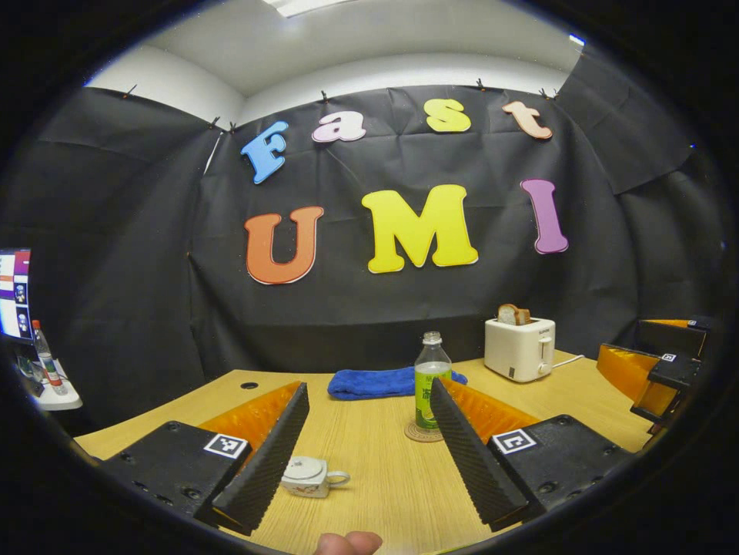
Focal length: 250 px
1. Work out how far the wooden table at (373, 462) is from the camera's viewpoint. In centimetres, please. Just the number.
26.1
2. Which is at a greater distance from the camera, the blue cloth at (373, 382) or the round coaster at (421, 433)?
blue cloth
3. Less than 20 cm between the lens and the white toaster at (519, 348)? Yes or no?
No.
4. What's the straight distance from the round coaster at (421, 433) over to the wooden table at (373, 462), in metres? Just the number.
0.108
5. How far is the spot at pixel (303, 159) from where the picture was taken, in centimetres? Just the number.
87.7
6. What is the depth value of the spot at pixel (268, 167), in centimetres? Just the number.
88.9
